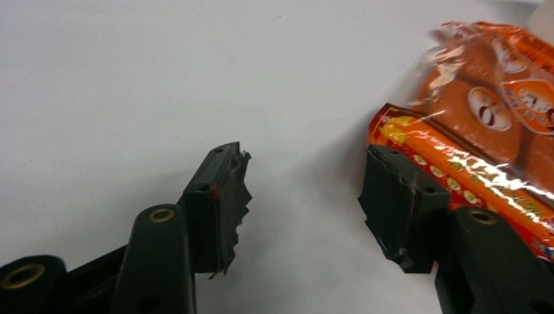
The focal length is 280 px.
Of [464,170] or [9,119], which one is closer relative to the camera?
[9,119]

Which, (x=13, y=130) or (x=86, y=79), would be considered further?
(x=86, y=79)

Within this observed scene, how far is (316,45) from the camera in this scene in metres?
0.219

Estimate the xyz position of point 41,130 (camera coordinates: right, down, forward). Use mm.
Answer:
(-111, -13, 133)

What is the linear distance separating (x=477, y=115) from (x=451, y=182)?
2.57 inches

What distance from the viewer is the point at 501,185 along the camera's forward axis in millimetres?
172

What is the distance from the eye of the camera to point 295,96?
185 millimetres

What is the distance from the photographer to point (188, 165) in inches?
5.58

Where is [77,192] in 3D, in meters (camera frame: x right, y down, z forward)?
(-0.087, 0.015, 0.122)

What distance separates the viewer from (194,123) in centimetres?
15.5

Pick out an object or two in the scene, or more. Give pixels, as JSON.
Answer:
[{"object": "flat sealed end band", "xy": [457, 177]}]

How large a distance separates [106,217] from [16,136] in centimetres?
5.9

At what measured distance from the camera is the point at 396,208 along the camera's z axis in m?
0.080

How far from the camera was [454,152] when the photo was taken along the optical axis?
6.88 inches

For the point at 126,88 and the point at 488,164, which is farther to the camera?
the point at 488,164

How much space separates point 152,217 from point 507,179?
0.667ft

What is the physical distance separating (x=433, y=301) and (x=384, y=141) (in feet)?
0.277

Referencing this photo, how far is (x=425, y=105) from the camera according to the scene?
0.193 meters
